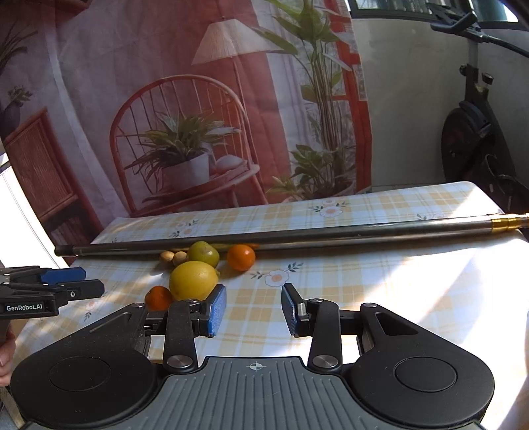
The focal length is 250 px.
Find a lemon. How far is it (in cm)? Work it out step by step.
Pixel: (193, 279)
Opposite edges: (169, 280), (218, 280)
Size in pixels = 218 - 169 = 49 px
Real size ≈ 6.1 cm
Distance = focal length × real size / size in pixels = 250 × 6.1 / 49 = 31.1 cm
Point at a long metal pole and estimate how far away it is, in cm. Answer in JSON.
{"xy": [344, 237], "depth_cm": 31.2}
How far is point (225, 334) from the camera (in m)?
0.26
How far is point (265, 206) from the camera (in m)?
0.48
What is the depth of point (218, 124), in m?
0.66
